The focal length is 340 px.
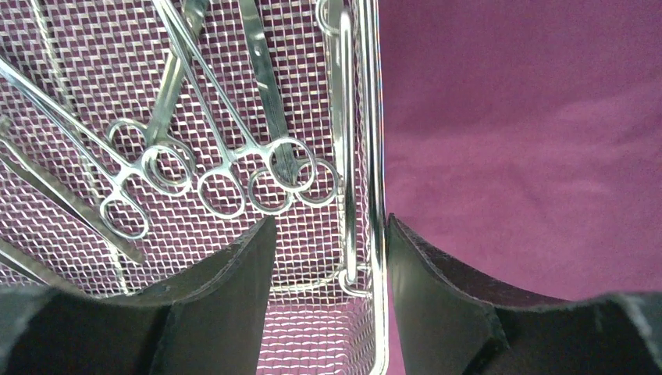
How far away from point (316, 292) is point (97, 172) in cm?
15.5

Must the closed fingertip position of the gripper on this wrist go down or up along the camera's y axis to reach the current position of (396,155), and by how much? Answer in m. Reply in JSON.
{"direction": "up", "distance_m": 0.036}

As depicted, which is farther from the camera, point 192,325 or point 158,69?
point 158,69

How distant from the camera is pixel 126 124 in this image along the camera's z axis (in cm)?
19.1

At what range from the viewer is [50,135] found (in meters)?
0.196

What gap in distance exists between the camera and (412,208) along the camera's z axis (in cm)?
20.5

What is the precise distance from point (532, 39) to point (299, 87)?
0.407 feet

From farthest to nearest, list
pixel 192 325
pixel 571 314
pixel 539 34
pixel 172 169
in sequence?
pixel 172 169
pixel 539 34
pixel 192 325
pixel 571 314

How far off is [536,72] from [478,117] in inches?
1.45

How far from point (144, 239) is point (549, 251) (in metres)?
0.258

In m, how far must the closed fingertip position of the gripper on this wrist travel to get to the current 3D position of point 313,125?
0.066

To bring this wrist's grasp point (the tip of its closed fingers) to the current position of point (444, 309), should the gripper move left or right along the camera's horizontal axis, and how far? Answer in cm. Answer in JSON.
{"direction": "right", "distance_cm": 2.6}

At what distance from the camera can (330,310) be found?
8.78 inches

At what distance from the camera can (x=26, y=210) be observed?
21.0 cm

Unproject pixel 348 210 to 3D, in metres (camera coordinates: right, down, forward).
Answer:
(0.008, 0.013, 0.191)

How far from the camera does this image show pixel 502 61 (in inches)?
6.97

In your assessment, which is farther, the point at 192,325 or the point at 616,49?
the point at 616,49

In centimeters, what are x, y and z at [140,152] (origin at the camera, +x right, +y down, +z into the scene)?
(-11.3, -2.0, 19.6)

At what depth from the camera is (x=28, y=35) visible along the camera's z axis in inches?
7.03

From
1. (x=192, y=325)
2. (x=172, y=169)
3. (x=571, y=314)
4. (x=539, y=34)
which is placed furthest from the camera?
(x=172, y=169)

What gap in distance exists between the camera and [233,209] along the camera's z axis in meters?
0.206

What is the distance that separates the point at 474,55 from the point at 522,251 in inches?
4.88

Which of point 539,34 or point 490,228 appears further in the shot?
point 490,228

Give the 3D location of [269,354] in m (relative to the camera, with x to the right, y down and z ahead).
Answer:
(-0.040, 0.103, 0.208)

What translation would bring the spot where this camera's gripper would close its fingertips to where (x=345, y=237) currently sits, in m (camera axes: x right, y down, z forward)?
(0.009, 0.013, 0.053)

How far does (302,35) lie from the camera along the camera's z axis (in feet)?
0.571

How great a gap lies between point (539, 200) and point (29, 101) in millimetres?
303
